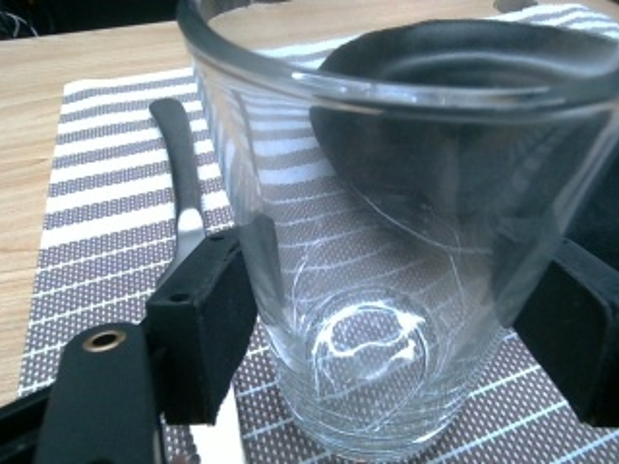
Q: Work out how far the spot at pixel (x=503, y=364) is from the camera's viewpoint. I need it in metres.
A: approximately 0.132 metres
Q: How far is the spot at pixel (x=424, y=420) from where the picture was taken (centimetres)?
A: approximately 8.4 centimetres
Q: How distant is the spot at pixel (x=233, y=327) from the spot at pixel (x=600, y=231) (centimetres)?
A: approximately 15.4 centimetres
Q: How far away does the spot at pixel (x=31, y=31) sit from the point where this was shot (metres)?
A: approximately 1.405 metres
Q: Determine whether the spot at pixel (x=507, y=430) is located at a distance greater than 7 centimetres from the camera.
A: yep
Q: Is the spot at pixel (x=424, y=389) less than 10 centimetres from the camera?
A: yep
